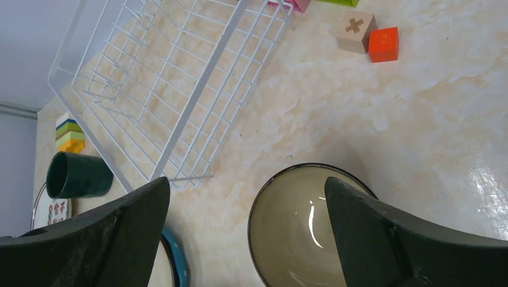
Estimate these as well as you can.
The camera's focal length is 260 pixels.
The approach depth from the fingertips to the rack located at x=161, y=86 is about 31.6 cm.
The fingertips would come level with the bowl located at x=292, y=240 after a forward move of 1.8 cm.
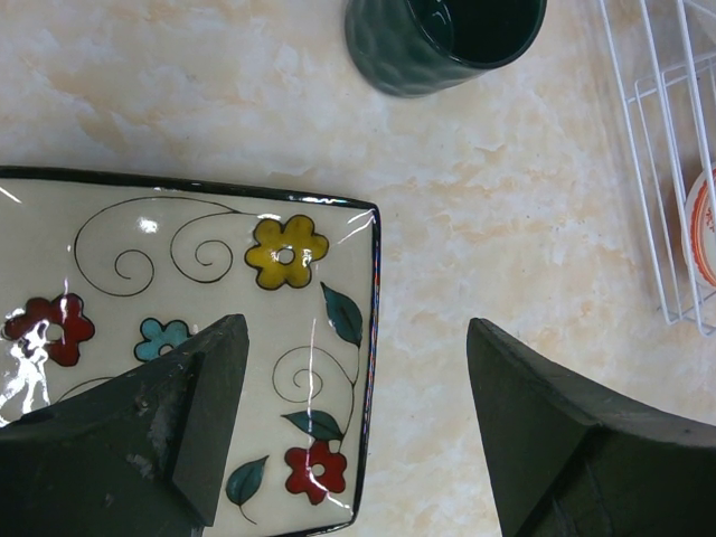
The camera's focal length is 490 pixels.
The approach depth from the fingertips to the teal mug located at x=426, y=44 is about 15.3 cm.
The fingertips would come level with the plate located at x=116, y=257 after a forward move of 8.8 cm.
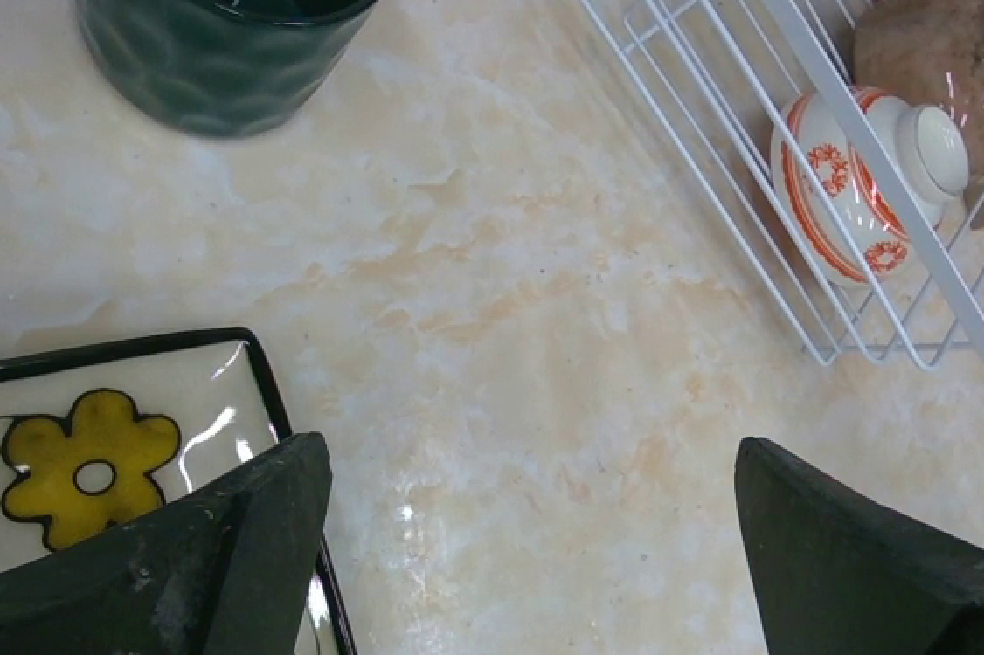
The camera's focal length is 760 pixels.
The approach depth from the fingertips to the teal mug located at x=222, y=20 is about 11.6 cm.
The fingertips would come level with the plate located at x=119, y=421 after a forward move of 5.2 cm.
